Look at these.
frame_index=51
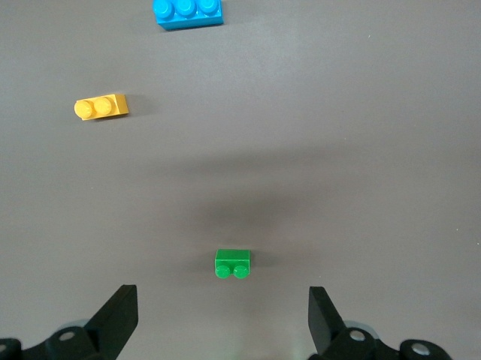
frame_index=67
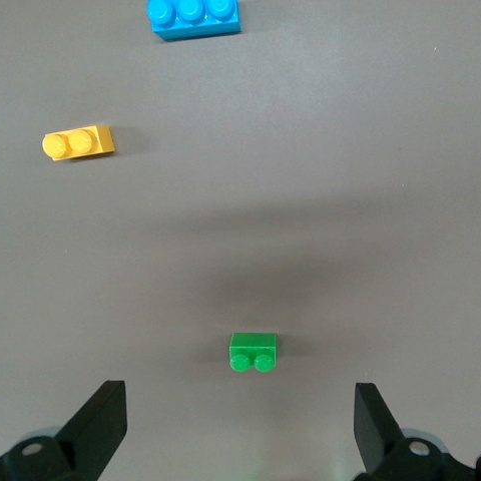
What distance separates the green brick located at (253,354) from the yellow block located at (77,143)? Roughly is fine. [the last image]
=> Measured in 3D, the distance from the green brick located at (253,354) to the yellow block located at (77,143) is 34 centimeters.
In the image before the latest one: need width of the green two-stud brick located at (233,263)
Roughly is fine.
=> The width of the green two-stud brick located at (233,263) is 6 centimeters.
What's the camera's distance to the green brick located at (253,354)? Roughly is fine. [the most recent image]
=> The camera is separated from the green brick located at (253,354) by 52 centimeters.
